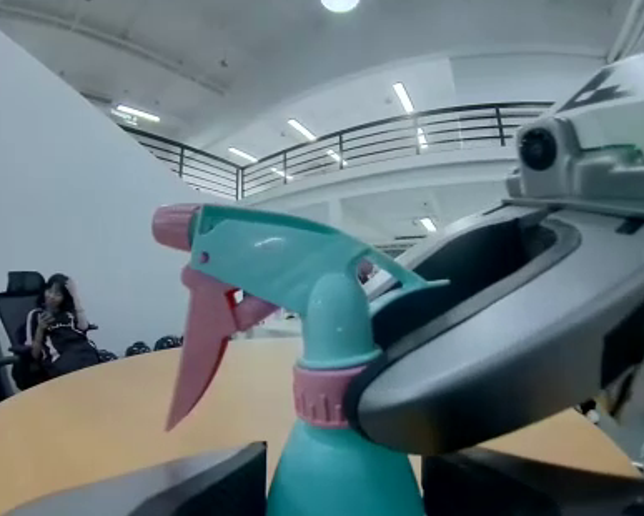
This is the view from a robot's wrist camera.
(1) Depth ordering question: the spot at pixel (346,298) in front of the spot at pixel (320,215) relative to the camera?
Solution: Yes
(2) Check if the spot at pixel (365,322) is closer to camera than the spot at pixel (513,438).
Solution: Yes
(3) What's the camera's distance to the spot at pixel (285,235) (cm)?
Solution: 8.2
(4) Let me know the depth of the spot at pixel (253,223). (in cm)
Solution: 8.6
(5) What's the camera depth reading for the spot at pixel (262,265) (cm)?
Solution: 8.3
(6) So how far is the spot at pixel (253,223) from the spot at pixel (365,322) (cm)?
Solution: 4.9
